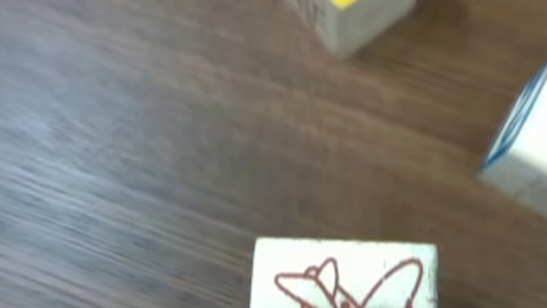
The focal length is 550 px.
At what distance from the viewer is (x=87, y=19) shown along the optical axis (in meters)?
0.166

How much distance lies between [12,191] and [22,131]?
16 mm

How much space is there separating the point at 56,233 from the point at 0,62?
0.173 ft

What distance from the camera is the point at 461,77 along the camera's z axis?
5.89 inches

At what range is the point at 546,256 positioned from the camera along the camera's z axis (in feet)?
0.444

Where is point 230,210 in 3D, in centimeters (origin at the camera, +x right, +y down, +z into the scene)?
(-1.1, 1.5, 14.8)

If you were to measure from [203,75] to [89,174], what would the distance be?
0.040 meters

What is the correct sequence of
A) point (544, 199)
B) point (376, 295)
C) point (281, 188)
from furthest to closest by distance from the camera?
point (281, 188), point (544, 199), point (376, 295)

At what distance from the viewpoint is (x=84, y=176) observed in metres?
0.154

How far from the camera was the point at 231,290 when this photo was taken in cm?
14.3

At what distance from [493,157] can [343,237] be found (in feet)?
0.141

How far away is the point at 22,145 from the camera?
159 millimetres

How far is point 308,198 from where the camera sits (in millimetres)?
146

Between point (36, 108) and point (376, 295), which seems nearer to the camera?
point (376, 295)

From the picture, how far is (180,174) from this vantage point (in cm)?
15.1

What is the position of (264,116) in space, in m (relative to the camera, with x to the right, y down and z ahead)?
(-0.002, -0.010, 0.153)

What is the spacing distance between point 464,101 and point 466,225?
0.113ft

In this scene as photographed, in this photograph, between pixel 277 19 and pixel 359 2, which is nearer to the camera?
pixel 359 2

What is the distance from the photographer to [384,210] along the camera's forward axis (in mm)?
143

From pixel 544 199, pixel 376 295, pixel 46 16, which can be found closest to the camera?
pixel 376 295

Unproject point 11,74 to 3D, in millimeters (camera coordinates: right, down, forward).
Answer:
(-73, -22, 164)

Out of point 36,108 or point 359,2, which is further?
point 36,108
